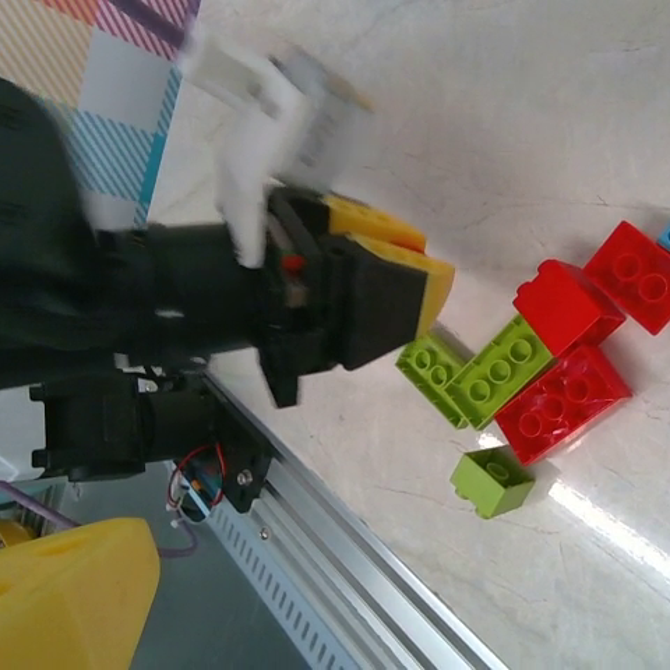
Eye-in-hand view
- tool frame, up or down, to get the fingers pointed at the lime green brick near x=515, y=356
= down
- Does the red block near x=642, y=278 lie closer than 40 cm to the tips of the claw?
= yes
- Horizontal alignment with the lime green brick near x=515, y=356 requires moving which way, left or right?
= right
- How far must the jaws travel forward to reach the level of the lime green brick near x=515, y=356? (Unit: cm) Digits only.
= 19.9
